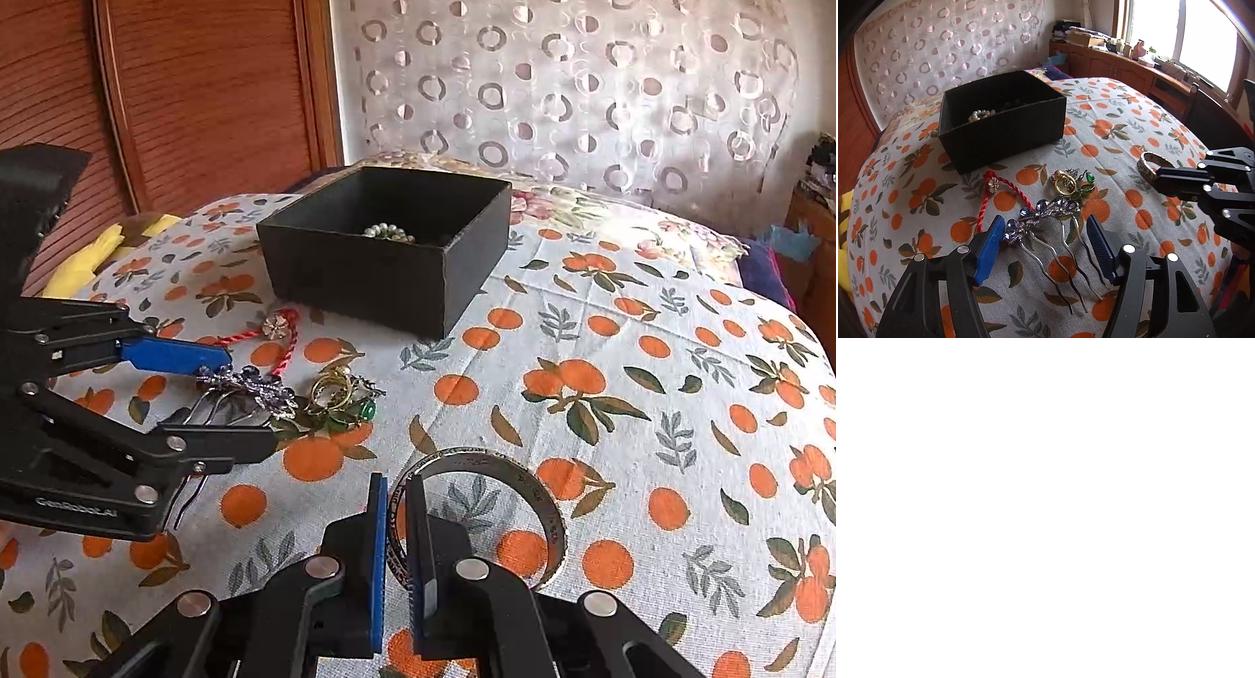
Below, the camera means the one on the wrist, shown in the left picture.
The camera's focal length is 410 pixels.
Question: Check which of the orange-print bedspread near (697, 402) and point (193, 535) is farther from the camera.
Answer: the orange-print bedspread near (697, 402)

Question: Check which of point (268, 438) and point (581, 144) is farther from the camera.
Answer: point (581, 144)

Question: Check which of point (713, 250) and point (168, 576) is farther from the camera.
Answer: point (713, 250)

